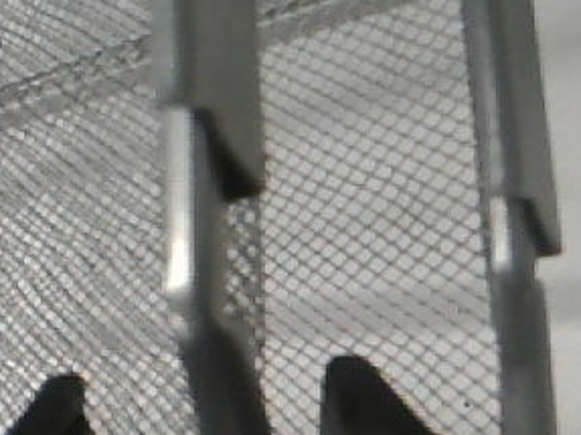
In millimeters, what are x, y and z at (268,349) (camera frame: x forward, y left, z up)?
(249, 6, -32)

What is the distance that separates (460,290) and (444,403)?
2.4 centimetres

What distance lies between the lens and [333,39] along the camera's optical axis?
0.233m

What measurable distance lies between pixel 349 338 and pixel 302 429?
2.6cm

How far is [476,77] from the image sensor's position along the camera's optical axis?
0.139 m

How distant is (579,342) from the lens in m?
0.203

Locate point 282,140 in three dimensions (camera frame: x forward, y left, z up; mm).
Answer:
(242, 2, 19)

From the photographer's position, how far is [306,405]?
241 mm

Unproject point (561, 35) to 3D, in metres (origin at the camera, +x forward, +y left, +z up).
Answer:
(0.209, -0.055, 0.037)

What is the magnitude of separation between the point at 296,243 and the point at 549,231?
109 mm

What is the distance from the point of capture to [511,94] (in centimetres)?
13.6

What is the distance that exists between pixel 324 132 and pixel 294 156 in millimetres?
10

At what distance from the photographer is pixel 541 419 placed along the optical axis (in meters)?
0.146

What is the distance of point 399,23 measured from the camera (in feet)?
0.737

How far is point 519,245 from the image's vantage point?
0.442 feet

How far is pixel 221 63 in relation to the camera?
90 millimetres
